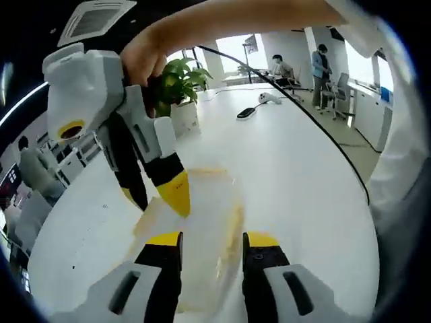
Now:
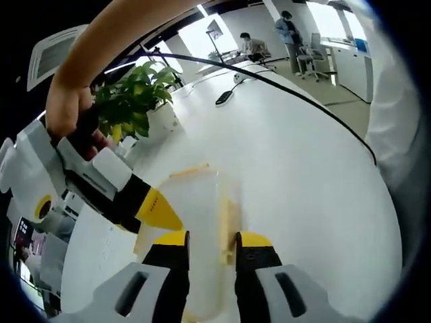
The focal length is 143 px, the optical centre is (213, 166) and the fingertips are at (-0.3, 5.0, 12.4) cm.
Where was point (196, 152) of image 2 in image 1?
[210, 155]
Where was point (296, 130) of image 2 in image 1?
[307, 161]
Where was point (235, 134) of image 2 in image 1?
[250, 150]
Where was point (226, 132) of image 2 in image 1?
[242, 146]
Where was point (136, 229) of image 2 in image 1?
[143, 206]
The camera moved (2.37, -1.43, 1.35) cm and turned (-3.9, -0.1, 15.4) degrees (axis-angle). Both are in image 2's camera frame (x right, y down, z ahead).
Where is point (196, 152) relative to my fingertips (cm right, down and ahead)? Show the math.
Same point in image 1: (210, 155)
Lens distortion: small
With the camera's turn undone = (210, 155) rotated by (3.9, 0.1, -15.4) degrees = (206, 146)
Parallax in x = 206 - 196 = 10 px
Pixels from centre = 206 - 213 = -7 px
Depth = (focal length * move right - pixels from centre * move ahead) / parallax = (143 * 2.37 - (-7) * 1.35) / 10 = (338.91 - (-9.45)) / 10 = 348.36 / 10 = 34.8 cm
Right of the camera: about -4.0 cm
Down from the camera: about -3.6 cm
From the fingertips = (right, down, depth) - fingertips = (-4.0, -3.6, 34.8) - (-0.3, 5.0, 12.4) = (-3.7, -8.6, 22.4) cm
Between the fingers? no
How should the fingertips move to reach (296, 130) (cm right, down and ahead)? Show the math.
Same point in image 1: (307, 161)
Lens distortion: too large to triangulate
Estimated depth: about 24.8 cm
Right of the camera: about 16.9 cm
Down from the camera: about -7.3 cm
From the fingertips = (right, down, depth) - fingertips = (16.9, -7.3, 24.8) - (-0.3, 5.0, 12.4) = (17.2, -12.3, 12.4) cm
Between the fingers? no
